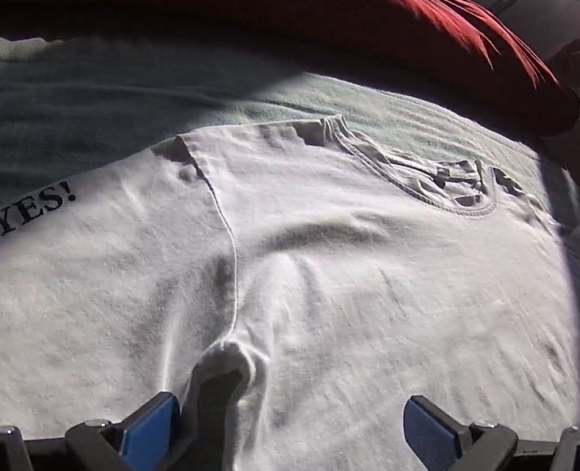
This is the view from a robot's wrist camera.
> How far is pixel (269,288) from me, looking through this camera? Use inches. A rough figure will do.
8 in
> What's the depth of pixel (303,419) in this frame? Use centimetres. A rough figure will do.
16 cm
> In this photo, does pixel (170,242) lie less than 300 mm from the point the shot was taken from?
Yes
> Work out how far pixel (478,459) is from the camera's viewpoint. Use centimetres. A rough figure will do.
7 cm
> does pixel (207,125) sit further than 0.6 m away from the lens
No
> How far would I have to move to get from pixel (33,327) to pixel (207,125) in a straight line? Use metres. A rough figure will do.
0.19 m
